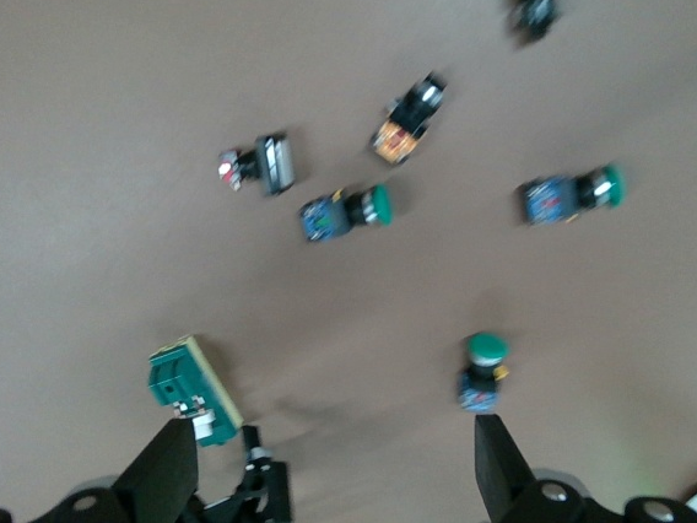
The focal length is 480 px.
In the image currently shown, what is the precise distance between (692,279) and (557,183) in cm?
17.9

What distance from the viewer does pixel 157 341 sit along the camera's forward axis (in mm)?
523

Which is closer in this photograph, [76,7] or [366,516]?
[76,7]

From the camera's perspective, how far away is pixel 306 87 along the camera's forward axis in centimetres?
41.4

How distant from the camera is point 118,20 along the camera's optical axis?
0.409 m

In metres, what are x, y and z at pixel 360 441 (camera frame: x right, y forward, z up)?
(0.014, 0.547, -0.206)

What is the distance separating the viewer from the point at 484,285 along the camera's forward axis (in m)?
0.464

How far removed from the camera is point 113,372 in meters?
0.543

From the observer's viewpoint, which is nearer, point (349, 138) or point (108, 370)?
point (349, 138)

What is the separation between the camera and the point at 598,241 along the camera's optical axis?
43.7 centimetres

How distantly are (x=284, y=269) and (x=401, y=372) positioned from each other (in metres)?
0.167

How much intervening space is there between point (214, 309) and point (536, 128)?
36.1 cm

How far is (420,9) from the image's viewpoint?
382 millimetres

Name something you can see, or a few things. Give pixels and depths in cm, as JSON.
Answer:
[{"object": "switch", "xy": [193, 393], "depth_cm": 49.2}]

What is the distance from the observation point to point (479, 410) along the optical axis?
51.0 centimetres

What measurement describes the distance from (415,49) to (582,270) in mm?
259

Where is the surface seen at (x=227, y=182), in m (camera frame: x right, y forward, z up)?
(-0.114, 0.451, 0.075)

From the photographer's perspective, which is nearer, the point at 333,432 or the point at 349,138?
the point at 349,138
